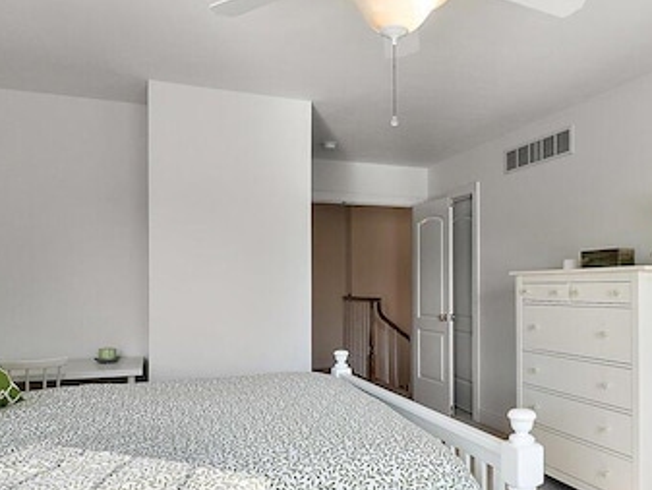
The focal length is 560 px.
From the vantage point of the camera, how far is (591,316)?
2.95m

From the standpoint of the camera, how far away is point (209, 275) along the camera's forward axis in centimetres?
378

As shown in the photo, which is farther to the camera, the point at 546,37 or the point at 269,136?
the point at 269,136

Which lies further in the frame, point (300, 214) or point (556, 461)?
point (300, 214)

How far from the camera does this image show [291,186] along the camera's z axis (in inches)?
156

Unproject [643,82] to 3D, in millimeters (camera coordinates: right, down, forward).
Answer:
(1950, -996, 3287)

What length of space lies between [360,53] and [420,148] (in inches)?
87.1

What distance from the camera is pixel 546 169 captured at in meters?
4.18

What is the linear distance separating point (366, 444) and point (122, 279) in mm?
3181

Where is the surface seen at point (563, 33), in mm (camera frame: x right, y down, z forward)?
(1217, -1070, 2786)

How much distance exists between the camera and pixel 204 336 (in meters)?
3.73

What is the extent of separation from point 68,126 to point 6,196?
0.63 metres

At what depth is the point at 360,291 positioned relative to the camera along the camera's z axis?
754cm

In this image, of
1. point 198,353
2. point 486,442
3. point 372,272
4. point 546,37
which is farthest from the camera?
point 372,272

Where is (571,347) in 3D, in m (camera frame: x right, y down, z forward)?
(1.42, 0.59, 3.08)

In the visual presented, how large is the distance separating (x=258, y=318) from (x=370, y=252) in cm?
398

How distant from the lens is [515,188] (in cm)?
455

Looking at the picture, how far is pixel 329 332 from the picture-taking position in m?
7.42

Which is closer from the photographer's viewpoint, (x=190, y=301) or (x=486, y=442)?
(x=486, y=442)

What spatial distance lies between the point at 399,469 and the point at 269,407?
2.52ft

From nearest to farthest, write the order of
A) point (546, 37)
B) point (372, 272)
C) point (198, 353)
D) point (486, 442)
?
point (486, 442), point (546, 37), point (198, 353), point (372, 272)

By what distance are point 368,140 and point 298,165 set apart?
1232mm

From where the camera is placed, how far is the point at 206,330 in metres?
3.74
